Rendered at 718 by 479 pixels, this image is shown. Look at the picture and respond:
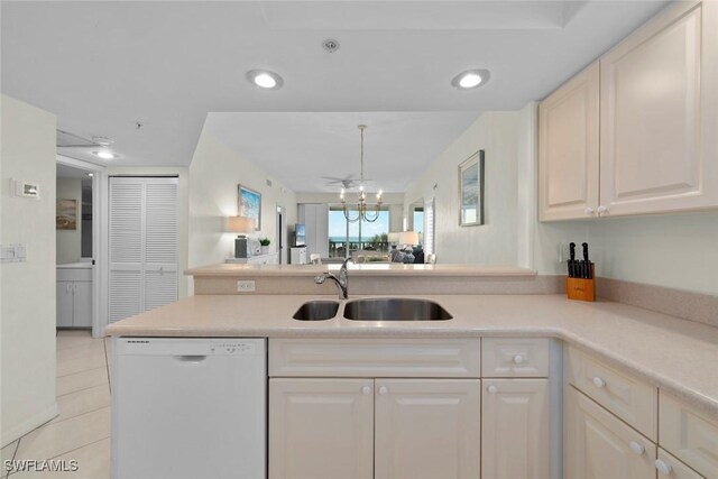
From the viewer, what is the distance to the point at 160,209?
3592 millimetres

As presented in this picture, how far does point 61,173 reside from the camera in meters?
4.25

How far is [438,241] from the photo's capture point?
4.82 metres

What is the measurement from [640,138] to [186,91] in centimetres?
223

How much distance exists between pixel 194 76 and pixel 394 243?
6.91 meters

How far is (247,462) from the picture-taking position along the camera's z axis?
47.9 inches

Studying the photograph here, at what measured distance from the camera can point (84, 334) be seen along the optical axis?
3.75 m

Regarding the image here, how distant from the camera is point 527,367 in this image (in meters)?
1.23

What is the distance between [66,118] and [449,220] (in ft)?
13.2

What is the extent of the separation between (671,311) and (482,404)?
3.17 ft

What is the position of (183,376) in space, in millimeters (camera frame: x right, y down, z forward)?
(-714, 556, 1221)

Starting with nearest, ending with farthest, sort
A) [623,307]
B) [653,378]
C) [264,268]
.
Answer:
[653,378] → [623,307] → [264,268]

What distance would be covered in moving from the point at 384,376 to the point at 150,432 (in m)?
0.97

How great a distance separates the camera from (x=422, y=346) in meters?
1.24

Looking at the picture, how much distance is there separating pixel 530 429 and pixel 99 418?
2.66 meters

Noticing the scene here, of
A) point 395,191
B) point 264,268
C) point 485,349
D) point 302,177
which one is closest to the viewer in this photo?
point 485,349

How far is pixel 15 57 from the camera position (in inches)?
57.6

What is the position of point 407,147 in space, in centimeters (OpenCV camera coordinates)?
(72, -135, 441)

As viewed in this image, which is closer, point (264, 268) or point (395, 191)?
point (264, 268)

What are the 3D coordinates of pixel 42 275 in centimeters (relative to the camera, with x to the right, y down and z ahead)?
(-215, 24, 204)

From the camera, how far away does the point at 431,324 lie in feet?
4.16

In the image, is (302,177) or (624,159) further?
(302,177)
